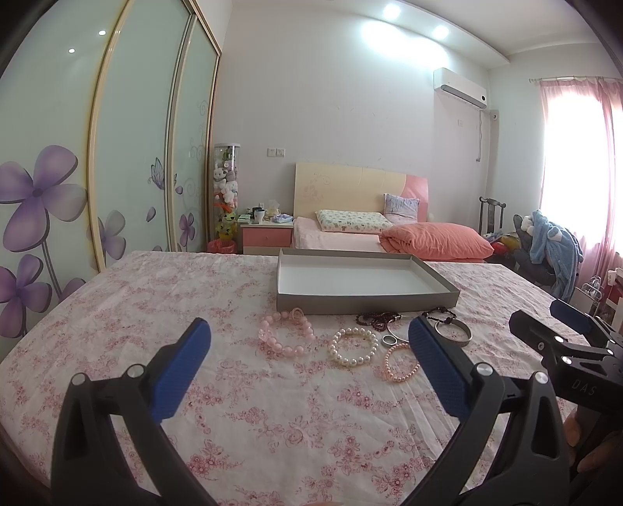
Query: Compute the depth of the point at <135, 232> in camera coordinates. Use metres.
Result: The point at <135, 232> sits about 1.041 metres away.
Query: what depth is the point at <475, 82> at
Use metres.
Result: The point at <475, 82> sits about 2.011 metres away.
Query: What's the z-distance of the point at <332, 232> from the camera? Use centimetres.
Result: I'd estimate 198.8 centimetres.
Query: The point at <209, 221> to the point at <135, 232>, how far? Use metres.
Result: About 1.325 metres.
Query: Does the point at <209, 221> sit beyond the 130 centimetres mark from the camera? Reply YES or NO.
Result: YES.
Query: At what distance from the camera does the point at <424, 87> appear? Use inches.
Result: About 82.6 inches.
